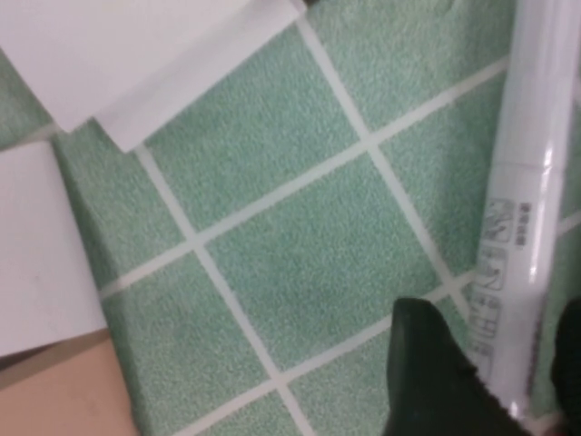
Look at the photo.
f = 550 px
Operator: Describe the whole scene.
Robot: Pale, flat-looking pieces and a tan one lie along the left side of a green surface with a light grid. On the right is a white, pen-like cylinder with a translucent section, running off the top of the photo. Dark gripper fingers reach in from the bottom right, around the cylinder's lower end.
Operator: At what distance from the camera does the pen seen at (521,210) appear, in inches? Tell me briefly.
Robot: 4.7 inches.
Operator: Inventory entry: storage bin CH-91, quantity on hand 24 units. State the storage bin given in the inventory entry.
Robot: The storage bin is CH-91.
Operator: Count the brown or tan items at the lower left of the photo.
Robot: There is one, partly cut off by the edge of the photo.
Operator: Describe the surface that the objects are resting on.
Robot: It is a green surface marked with a grid of pale lines, like a cutting mat.
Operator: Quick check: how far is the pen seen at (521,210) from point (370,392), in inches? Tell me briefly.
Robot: Just about 2.1 inches.
